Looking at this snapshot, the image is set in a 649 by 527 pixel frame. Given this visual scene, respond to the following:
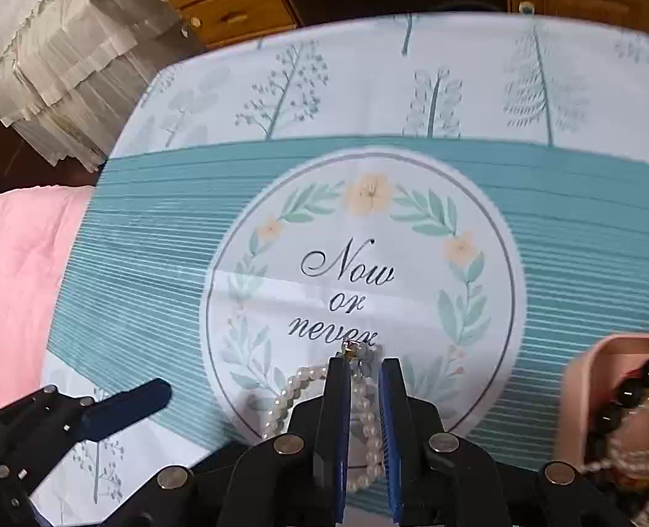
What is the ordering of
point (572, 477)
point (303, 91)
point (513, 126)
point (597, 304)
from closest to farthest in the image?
1. point (572, 477)
2. point (597, 304)
3. point (513, 126)
4. point (303, 91)

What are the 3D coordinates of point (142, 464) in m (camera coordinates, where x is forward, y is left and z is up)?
(0.231, 0.143, -0.149)

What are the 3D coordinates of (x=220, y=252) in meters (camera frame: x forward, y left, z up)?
(0.265, 0.075, 0.008)

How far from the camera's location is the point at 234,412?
8.56 inches

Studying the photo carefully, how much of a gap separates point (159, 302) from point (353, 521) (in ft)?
0.687

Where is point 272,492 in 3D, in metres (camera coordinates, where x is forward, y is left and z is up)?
(0.062, 0.011, -0.044)

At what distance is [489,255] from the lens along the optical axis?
193 mm

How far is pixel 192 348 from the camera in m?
0.246

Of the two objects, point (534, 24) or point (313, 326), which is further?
point (534, 24)

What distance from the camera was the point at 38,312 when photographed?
0.585 meters

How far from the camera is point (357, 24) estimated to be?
0.310 metres

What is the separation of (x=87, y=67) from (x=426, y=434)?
140.2 centimetres

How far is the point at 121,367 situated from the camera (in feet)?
0.884

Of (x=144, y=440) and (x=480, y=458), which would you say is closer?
(x=480, y=458)

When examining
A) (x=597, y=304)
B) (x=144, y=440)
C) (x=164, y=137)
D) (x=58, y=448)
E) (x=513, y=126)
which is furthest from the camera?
(x=164, y=137)

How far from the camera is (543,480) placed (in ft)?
0.190

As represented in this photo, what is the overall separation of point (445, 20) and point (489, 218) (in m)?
0.208

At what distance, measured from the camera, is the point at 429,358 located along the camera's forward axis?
7.32 inches

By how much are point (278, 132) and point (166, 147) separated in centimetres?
13.8

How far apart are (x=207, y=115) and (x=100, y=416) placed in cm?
28.9

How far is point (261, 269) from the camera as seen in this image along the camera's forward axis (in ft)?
0.805

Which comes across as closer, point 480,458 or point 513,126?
point 480,458

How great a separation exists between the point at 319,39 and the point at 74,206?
0.620m
